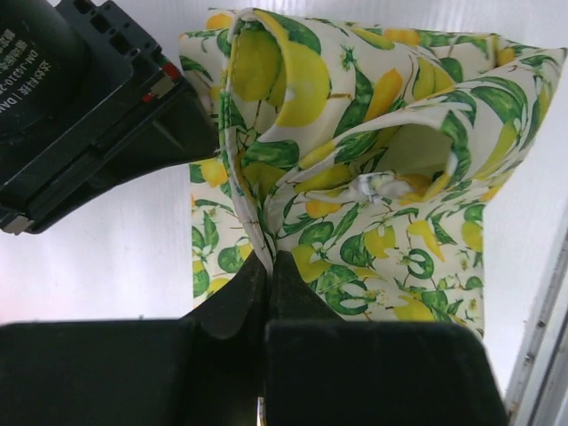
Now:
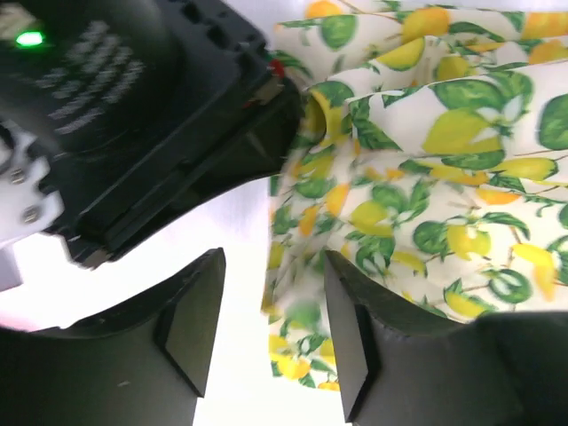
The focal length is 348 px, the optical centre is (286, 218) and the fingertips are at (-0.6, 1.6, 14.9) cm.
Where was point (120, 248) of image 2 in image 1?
[44, 220]
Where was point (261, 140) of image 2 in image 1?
[168, 129]
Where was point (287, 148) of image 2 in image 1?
[198, 139]
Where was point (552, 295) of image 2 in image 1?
[442, 256]
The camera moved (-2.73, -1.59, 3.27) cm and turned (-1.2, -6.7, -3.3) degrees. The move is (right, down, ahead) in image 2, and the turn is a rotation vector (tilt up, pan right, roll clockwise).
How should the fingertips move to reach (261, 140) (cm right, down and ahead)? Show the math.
Match in image 1: (168, 129)
Lens distortion: small
Without the rotation = (168, 129) rotated by (1.2, 6.7, 3.3) degrees = (217, 119)
Disparity in x = 217 - 261 = -44 px
Pixels from centre = 217 - 286 = -69 px
Depth = (focal length × move right - pixels from centre × move ahead) / disparity = (348 × (-2.73) - (-69) × 3.27) / (-44) = (-950.04 - (-225.63)) / (-44) = -724.41 / (-44) = 16.5 cm
Right of the camera = (x - centre x) × depth / focal length = (261 - 286) × 16.5 / 348 = -1.2 cm
Down from the camera = (y - centre y) × depth / focal length = (140 - 218) × 16.5 / 348 = -3.7 cm
From the fingertips = (right, down, depth) - fingertips = (-1.2, -3.7, 16.5) - (-0.6, 1.6, 14.9) = (-0.6, -5.3, 1.6) cm
Between the fingers? no
